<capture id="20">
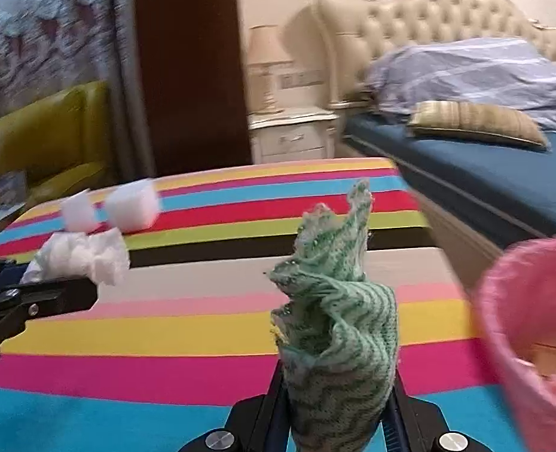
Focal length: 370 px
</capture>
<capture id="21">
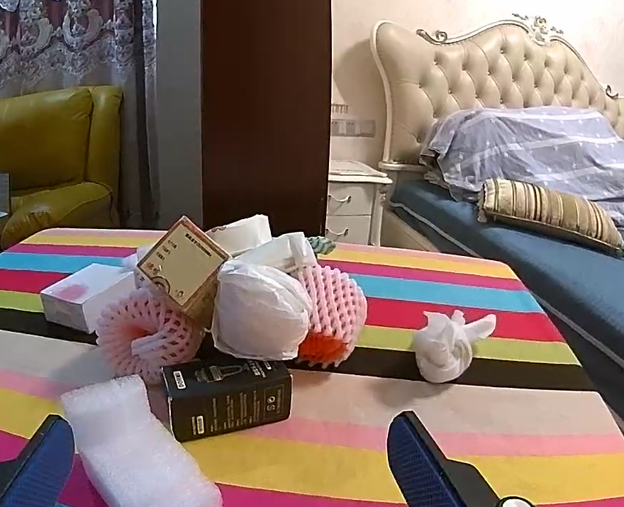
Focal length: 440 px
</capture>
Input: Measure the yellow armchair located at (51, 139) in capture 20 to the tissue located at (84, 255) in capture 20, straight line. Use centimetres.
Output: 178cm
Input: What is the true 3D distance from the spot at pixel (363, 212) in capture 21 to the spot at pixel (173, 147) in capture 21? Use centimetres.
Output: 85cm
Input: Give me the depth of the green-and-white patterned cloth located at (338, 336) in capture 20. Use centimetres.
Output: 8cm
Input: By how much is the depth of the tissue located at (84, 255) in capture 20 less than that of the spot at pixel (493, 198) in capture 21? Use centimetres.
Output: 125cm
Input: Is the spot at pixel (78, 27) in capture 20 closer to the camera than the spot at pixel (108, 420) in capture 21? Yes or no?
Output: No
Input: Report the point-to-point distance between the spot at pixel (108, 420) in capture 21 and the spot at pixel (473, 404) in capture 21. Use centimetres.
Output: 28cm
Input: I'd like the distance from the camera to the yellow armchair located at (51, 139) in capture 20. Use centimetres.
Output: 155cm
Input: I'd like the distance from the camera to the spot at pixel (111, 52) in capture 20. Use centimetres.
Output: 171cm
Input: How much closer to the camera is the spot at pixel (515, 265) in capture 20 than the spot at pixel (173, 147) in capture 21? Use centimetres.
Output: 143cm
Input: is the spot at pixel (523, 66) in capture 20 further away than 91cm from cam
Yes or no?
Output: Yes
